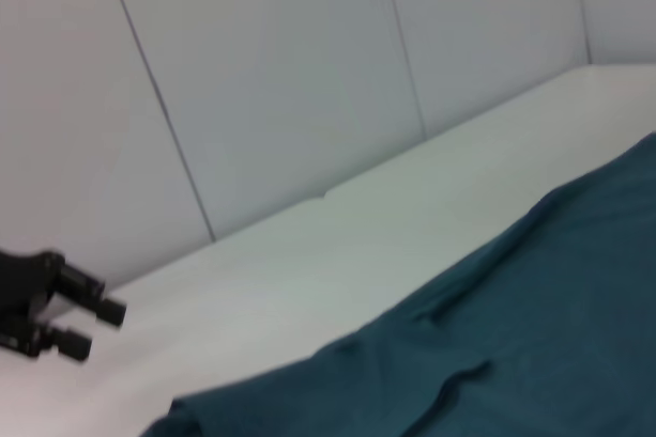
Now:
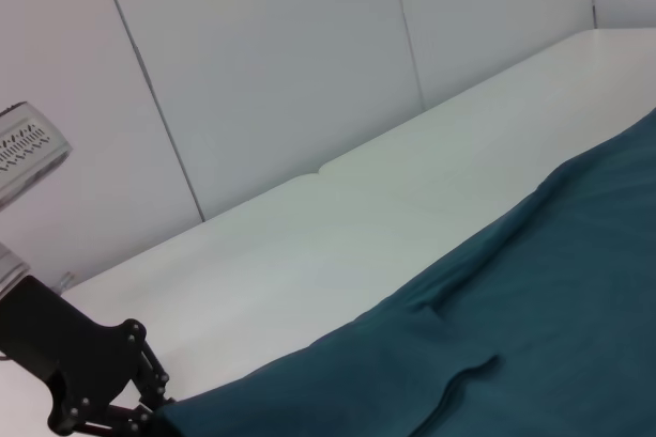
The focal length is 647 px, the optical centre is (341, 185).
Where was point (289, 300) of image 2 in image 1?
[295, 313]
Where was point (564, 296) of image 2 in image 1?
[552, 308]
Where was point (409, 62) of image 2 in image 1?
[411, 93]
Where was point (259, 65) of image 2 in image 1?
[269, 94]
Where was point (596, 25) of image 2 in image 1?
[591, 61]
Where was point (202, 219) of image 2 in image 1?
[212, 239]
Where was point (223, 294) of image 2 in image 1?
[232, 307]
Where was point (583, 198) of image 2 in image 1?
[573, 220]
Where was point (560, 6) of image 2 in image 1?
[555, 44]
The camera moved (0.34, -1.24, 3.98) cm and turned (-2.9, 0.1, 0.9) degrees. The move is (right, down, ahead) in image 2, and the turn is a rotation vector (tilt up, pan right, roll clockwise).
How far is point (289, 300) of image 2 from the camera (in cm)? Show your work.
Match in image 1: (295, 313)
Lens distortion: small
Corrected for the turn = (295, 313) rotated by (2.9, -0.1, -0.9) degrees = (296, 280)
Disparity in y = 280 - 300 = -20 px
Pixels from centre = 280 - 185 = 95 px
Depth = (focal length · move down - pixels from centre · move ahead) / disparity = (647 · (-1.24) - 95 · 3.98) / (-20) = (-802.28 - 378.1) / (-20) = -1180.38 / (-20) = 59.0 cm
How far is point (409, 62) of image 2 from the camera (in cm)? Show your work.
Match in image 1: (411, 93)
Lens distortion: small
Corrected for the turn = (411, 93) rotated by (2.9, -0.1, -0.9) degrees = (409, 58)
Disparity in y = 58 - 62 = -4 px, too small to triangulate
Depth by eye ≈ 98.1 cm
